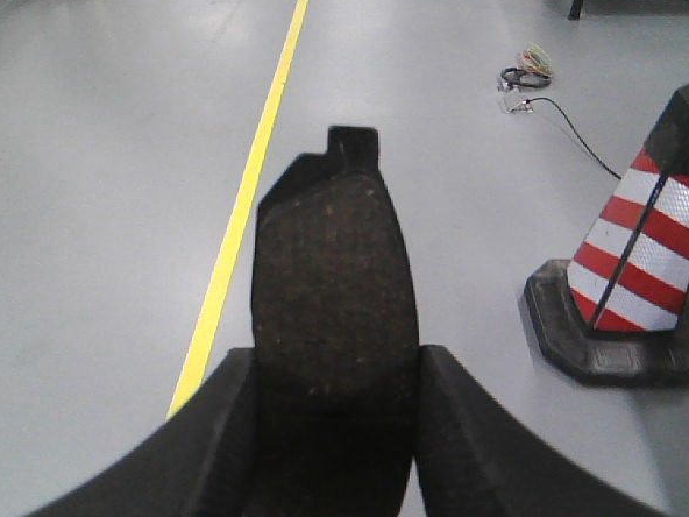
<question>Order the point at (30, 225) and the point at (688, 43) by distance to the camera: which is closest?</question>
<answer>point at (30, 225)</answer>
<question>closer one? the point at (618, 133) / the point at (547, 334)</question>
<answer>point at (547, 334)</answer>
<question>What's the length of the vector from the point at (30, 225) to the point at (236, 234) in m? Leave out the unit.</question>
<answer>0.65</answer>
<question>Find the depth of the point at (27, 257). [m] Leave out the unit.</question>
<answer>1.66</answer>
